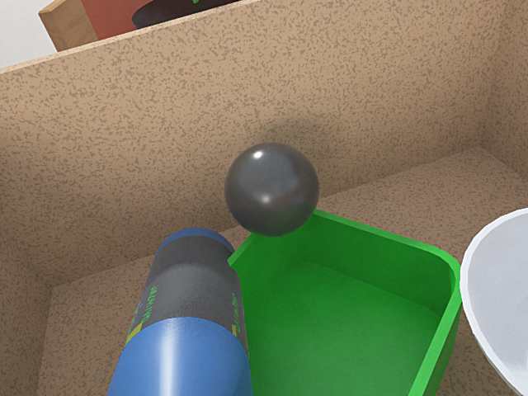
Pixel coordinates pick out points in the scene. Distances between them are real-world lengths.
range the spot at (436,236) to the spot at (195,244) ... 174 mm.
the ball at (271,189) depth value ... 223 mm.
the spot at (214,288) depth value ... 208 mm.
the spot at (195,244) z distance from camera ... 254 mm.
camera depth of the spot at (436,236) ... 306 mm.
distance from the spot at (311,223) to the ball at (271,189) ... 64 mm.
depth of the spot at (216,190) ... 325 mm.
